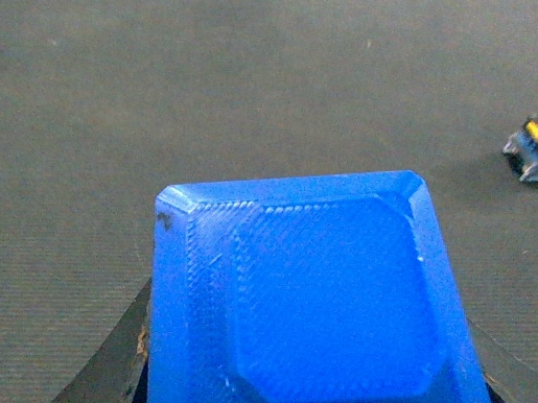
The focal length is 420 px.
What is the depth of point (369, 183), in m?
0.07
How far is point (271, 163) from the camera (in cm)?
29.2
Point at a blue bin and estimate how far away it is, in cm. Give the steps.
Pixel: (304, 301)
Edges: (151, 294), (458, 294)
Size in the image = 458 - 151 = 307 px
True size ≈ 4.6 cm
Distance from the camera = focal length · true size / size in the image = 420 · 4.6 / 307 = 6.3 cm
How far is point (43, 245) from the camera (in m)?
0.24
